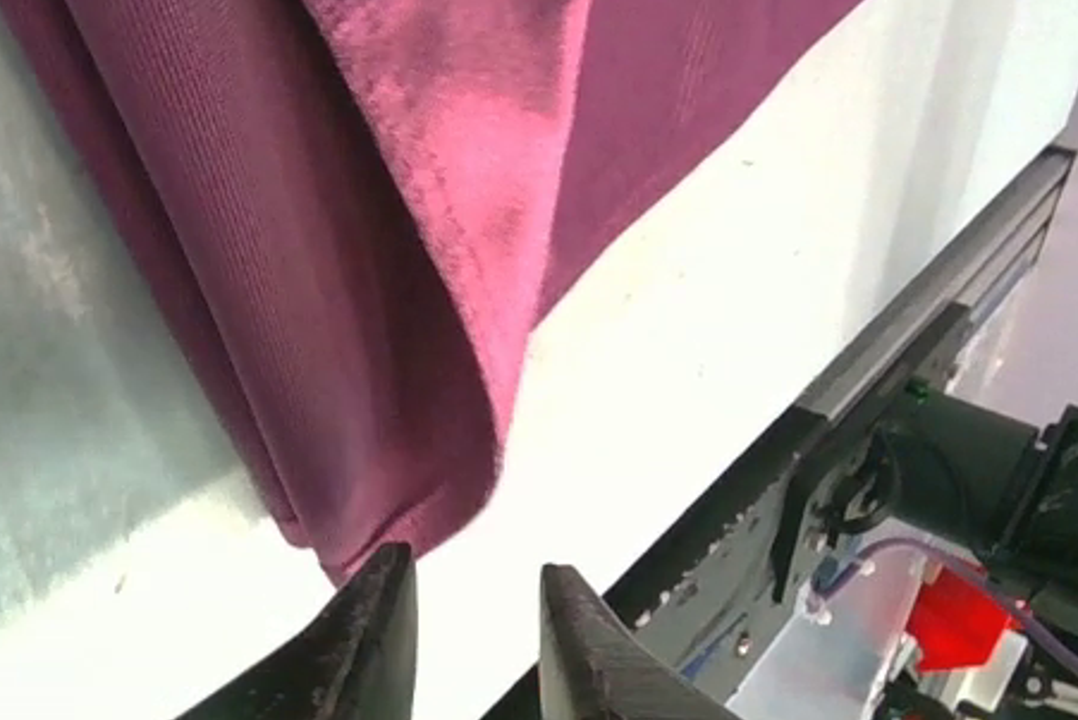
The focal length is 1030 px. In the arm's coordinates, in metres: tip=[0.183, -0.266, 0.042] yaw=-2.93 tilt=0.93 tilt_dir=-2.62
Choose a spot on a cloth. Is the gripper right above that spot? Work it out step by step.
Cloth: pixel (388, 80)
Spot straight below the gripper: (338, 513)
Offset right in the image ≈ 0.019 m
Offset up in the image ≈ 0.063 m
Image right, in the arm's axes = (cos(yaw), sin(yaw)) = (cos(-2.93), sin(-2.93)) = (-0.978, -0.210)
Image up, in the arm's axes = (-sin(yaw), cos(yaw)) = (0.210, -0.978)
Move = offset right × image right + offset up × image up = 0.019 × (-0.978, -0.210) + 0.063 × (0.210, -0.978) = (-0.005, -0.066) m
New position = tip + move = (0.183, -0.266) + (-0.005, -0.066) = (0.178, -0.332) m
Length of the move = √((-0.005)² + (-0.066)²) = 0.066 m
Lined up (within 0.02 m)? 0.066 ≥ 0.02, so no
